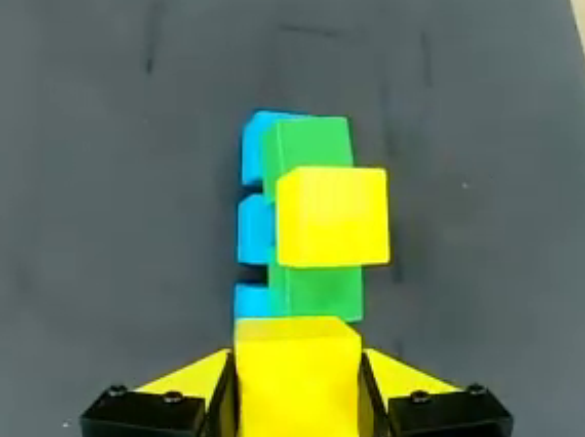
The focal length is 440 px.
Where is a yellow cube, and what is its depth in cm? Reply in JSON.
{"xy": [333, 224], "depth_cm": 13.0}
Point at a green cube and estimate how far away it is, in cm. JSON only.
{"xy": [296, 142], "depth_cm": 16.1}
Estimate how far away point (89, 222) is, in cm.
18.6
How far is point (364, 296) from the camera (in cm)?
22.4
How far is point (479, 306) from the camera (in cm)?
24.6
